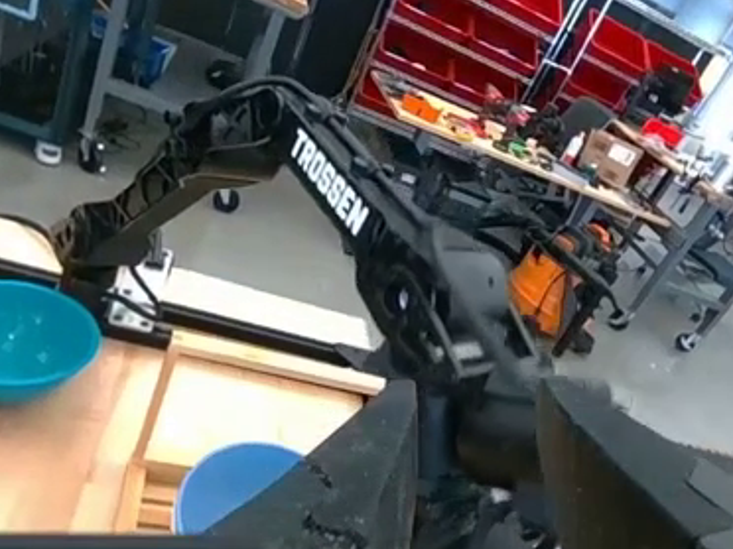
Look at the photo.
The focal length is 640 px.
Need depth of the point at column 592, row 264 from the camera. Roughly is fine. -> 2.93 m
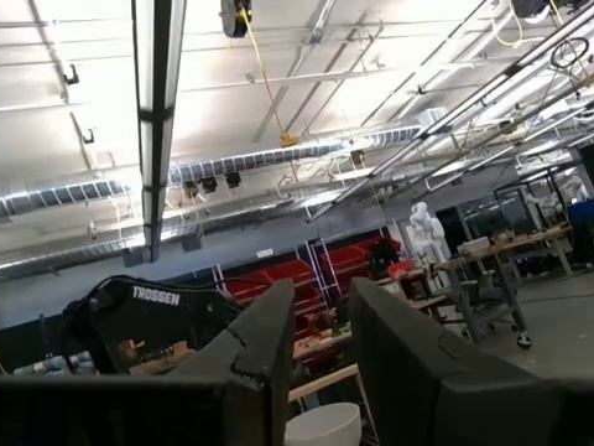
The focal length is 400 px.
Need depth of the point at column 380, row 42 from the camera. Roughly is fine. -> 3.48 m
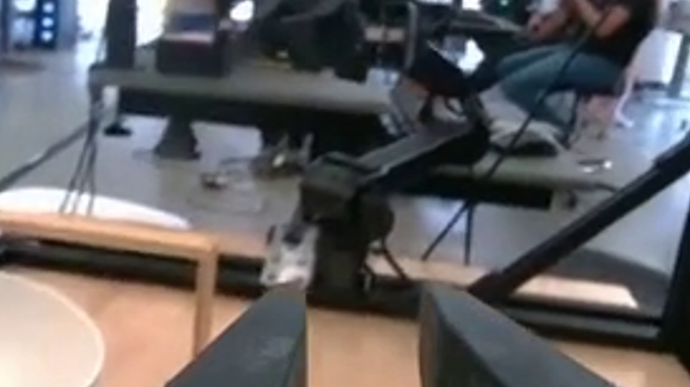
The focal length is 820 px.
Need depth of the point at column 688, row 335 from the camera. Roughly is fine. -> 0.86 m
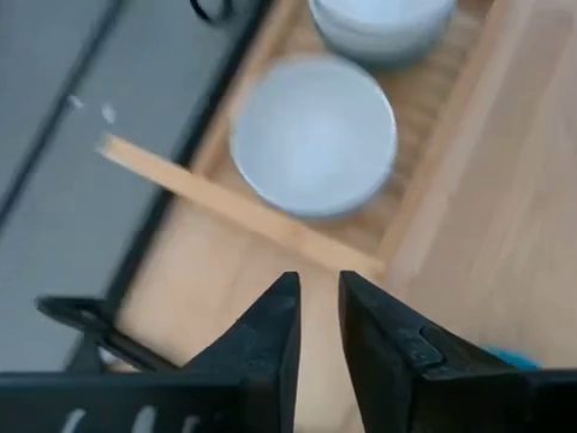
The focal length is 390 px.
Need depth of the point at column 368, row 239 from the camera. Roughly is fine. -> 0.43 m
